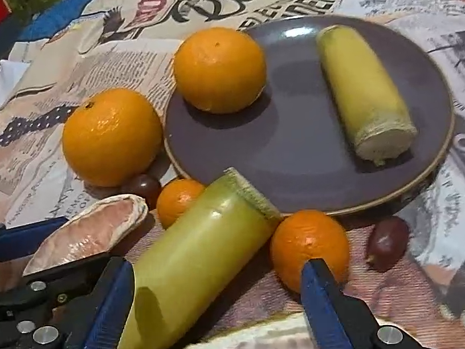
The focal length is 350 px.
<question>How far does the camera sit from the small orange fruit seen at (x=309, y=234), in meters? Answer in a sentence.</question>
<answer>Looking through the camera, the small orange fruit seen at (x=309, y=234) is about 0.139 meters away.</answer>
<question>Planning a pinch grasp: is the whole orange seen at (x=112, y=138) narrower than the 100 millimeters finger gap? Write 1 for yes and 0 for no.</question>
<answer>1</answer>
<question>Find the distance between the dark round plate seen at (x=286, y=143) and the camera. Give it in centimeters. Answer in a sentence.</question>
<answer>The camera sees the dark round plate seen at (x=286, y=143) at a depth of 21.5 centimeters.</answer>
